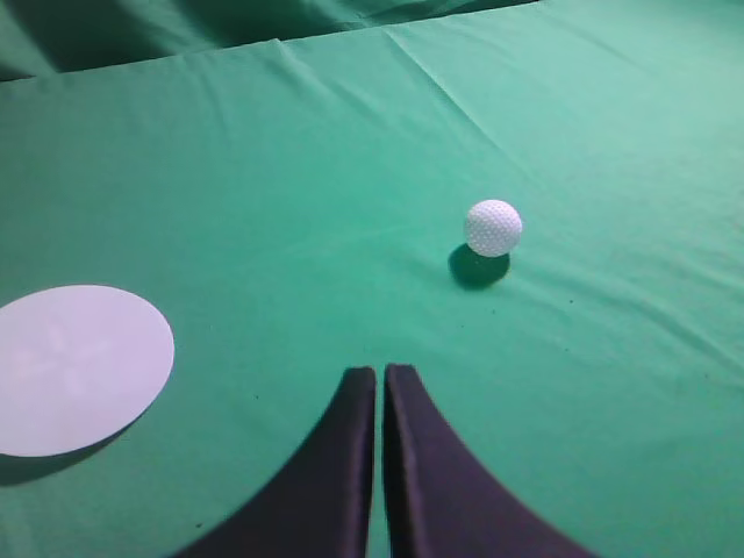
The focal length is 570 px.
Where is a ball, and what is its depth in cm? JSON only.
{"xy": [494, 223], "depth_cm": 37.8}
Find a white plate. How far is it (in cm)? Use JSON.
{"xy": [86, 349], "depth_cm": 34.0}
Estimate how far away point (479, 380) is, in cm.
33.1
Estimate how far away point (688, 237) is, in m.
0.42
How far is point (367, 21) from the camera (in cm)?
71.8
